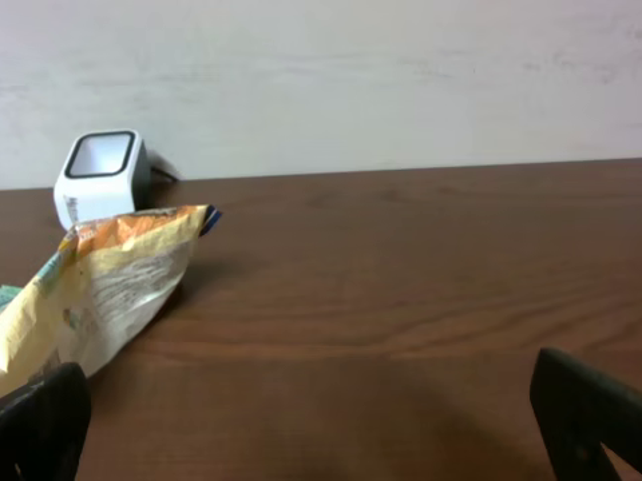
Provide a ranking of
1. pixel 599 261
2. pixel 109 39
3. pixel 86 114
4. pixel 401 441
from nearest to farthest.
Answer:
pixel 401 441 → pixel 599 261 → pixel 109 39 → pixel 86 114

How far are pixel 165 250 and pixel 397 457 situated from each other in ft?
0.683

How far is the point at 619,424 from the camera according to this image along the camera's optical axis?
7.1 cm

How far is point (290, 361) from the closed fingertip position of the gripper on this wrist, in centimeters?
23.4

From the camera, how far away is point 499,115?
0.575 m

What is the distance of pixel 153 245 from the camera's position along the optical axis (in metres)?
0.308

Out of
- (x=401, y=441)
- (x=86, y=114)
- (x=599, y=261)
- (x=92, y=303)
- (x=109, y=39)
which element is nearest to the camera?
(x=401, y=441)

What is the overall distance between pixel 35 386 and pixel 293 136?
528 millimetres

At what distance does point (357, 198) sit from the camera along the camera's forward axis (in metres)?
0.543

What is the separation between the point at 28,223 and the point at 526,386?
0.563 m

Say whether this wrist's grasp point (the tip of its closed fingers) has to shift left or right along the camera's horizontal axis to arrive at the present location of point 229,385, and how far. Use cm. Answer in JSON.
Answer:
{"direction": "left", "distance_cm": 6.1}

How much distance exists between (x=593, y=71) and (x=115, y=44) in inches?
23.12

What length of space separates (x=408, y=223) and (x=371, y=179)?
0.123m

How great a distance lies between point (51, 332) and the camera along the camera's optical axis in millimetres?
253

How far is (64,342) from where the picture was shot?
10.46 inches

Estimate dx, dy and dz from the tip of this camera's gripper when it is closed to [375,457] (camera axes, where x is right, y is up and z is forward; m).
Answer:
(0.036, -0.094, 0.163)

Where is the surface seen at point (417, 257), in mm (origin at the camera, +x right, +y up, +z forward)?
(94, -16, 430)

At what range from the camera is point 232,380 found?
30.9 cm

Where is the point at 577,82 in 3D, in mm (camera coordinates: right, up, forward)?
(322, 200, 556)

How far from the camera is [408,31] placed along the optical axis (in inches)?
20.24

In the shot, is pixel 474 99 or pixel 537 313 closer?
pixel 537 313

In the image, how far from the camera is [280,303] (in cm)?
37.8

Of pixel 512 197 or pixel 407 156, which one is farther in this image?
pixel 407 156

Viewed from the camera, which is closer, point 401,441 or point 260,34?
point 401,441

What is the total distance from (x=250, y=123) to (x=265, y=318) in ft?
0.992

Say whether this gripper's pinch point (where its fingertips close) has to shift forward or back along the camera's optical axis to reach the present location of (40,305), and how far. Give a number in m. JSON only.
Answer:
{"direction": "forward", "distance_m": 0.150}

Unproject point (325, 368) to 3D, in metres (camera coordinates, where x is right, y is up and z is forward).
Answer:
(0.003, -0.093, 0.316)
